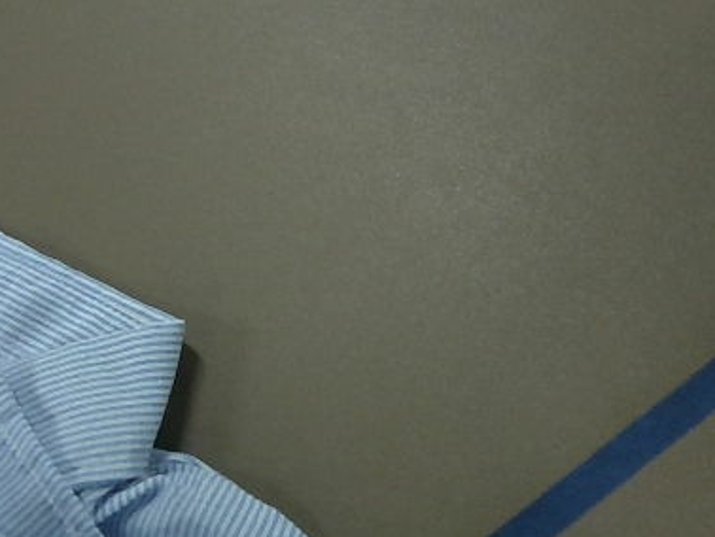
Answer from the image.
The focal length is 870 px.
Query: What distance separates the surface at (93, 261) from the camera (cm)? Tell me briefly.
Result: The depth of the surface at (93, 261) is 28.3 centimeters.
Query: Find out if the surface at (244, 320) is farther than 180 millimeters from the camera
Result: Yes.
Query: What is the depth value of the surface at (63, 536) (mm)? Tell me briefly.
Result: The surface at (63, 536) appears at a camera distance of 234 millimeters.
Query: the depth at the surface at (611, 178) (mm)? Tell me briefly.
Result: Along the camera's viewing axis, the surface at (611, 178) is 248 millimeters out.
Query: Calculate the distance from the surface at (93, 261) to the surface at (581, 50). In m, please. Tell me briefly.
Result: The distance separating the surface at (93, 261) and the surface at (581, 50) is roughly 0.166 meters.
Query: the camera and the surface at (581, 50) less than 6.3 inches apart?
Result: No.
